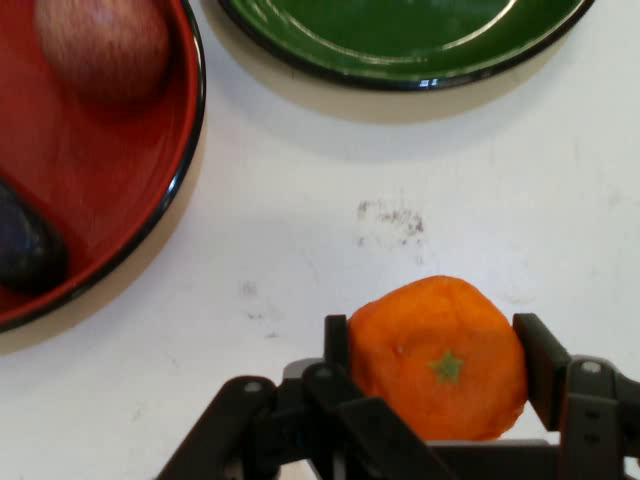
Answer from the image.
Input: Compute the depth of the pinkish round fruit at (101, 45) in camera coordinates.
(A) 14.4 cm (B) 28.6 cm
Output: B
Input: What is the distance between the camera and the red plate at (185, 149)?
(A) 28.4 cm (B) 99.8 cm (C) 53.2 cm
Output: A
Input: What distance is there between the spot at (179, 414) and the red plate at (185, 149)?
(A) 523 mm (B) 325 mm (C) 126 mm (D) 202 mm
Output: C
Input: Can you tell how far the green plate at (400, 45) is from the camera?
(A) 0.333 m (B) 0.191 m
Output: A
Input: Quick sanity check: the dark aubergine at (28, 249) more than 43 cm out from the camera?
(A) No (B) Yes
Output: A
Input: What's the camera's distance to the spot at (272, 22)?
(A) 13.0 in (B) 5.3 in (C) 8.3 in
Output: A
